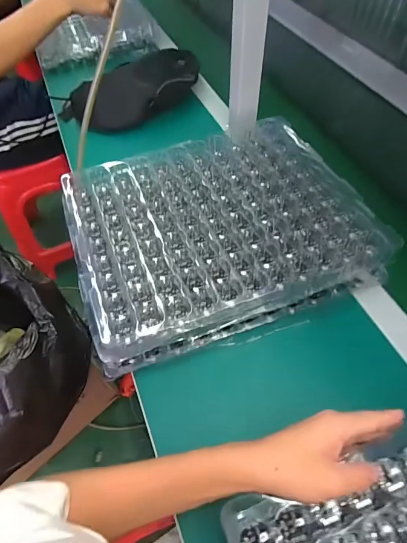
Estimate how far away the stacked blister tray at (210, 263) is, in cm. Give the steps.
Edge pixels: (92, 340), (397, 233)
Physical size ≈ 45.4 cm
Apparent size = √((397 − 92)² + (340 − 233)²) = 323 px
Focal length ≈ 340 px
Depth = focal length × physical size / apparent size = 340 × 45.4 / 323 = 47.8 cm
